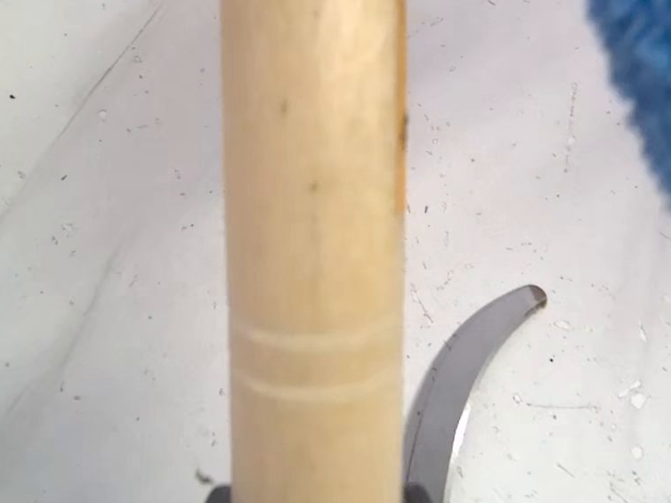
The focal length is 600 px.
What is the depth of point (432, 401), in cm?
22.1
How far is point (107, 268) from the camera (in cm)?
23.6
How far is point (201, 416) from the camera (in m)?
0.212
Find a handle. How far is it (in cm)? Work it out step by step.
Position in the image: (312, 71)
Edges: (224, 188), (405, 185)
Apparent size = √((405 - 224)² + (188 - 185)²) = 181 px
True size ≈ 2.2 cm
Depth = focal length · true size / apparent size = 600 · 2.2 / 181 = 7.3 cm
